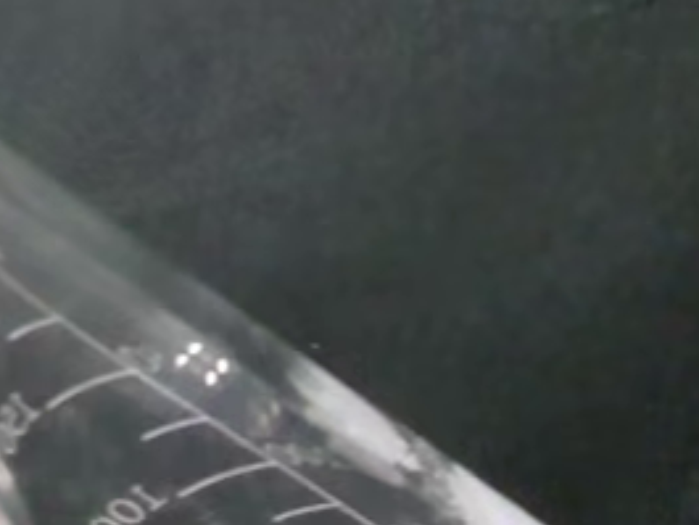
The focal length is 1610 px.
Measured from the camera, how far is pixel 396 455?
0.114 metres

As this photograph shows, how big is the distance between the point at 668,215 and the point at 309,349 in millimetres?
51

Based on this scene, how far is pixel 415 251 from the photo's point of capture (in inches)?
7.98

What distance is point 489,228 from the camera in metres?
0.197

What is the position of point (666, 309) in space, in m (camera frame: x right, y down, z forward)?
(0.034, 0.005, 0.173)

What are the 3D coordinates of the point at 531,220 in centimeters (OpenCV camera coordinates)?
(2.2, -0.5, 19.3)

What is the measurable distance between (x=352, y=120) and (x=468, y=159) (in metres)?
0.026

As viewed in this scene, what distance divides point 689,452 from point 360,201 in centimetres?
6.8

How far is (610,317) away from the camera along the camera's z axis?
0.177m

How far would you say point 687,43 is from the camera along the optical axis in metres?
0.192

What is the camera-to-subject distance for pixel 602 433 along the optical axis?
170 mm

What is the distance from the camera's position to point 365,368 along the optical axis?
0.648 ft

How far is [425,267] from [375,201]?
0.016 metres

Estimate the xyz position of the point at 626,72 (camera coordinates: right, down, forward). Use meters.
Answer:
(0.034, -0.023, 0.196)

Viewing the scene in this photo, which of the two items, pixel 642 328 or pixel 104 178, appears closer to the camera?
pixel 642 328

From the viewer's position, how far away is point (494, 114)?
0.207 metres

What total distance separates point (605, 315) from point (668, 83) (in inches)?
1.23

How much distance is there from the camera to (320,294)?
21.0 cm
